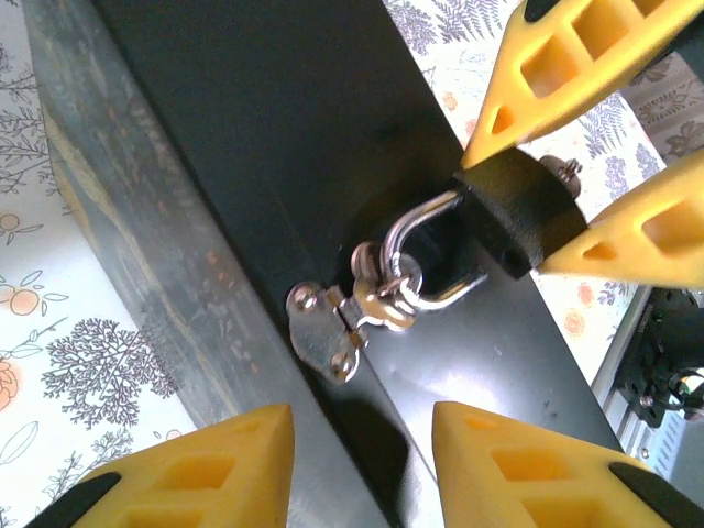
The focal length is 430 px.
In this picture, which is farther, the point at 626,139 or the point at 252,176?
the point at 626,139

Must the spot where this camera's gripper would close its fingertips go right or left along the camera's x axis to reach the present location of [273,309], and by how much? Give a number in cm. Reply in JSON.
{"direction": "left", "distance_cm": 1.9}

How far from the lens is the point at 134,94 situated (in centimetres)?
9.3

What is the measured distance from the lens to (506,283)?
125 mm

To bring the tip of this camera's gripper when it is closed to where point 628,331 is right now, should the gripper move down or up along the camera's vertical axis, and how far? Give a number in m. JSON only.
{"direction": "down", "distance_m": 0.039}

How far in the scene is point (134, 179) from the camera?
0.12 metres

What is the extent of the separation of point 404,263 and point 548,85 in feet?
0.18

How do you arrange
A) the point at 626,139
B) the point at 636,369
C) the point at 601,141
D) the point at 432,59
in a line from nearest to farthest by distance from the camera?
1. the point at 432,59
2. the point at 636,369
3. the point at 601,141
4. the point at 626,139

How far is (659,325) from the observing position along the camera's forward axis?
0.47 m

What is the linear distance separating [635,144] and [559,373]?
0.57 meters

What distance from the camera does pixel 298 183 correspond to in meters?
0.10

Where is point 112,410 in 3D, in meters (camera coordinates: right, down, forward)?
(-0.126, 0.076, 0.221)

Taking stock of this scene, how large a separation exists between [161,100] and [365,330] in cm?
6.7

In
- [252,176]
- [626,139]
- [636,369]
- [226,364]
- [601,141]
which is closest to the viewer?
[252,176]

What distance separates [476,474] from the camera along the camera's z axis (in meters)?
0.06

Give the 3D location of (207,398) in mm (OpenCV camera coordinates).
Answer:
(-63, 57, 182)

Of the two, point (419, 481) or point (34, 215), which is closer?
point (419, 481)

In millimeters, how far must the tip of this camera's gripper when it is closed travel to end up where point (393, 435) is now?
8

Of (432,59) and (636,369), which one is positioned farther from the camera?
(636,369)

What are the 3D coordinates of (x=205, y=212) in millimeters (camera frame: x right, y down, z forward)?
(-33, -11, 93)

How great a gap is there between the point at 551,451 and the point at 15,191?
26.8 cm

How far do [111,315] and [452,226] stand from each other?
0.20m

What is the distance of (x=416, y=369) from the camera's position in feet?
0.34

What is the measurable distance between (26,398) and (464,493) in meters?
0.23

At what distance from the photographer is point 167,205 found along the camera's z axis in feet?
0.36

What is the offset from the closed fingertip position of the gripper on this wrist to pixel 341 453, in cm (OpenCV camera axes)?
(-0.5, 0.7, -0.1)

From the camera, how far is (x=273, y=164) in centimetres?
9.9
